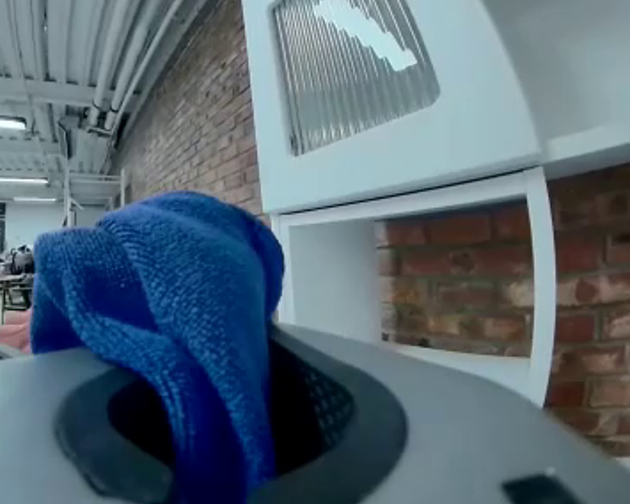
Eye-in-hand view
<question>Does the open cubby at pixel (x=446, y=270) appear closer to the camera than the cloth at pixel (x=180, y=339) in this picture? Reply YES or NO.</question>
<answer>NO</answer>
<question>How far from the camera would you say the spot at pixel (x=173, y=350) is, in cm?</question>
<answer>around 6.2 cm</answer>
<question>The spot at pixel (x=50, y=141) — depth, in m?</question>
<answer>around 2.072 m</answer>
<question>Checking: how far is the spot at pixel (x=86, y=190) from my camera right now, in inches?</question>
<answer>around 83.0 in</answer>
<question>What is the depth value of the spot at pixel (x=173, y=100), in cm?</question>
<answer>around 131.6 cm</answer>
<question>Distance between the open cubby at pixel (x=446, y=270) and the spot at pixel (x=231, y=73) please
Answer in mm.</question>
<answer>around 1003 mm</answer>
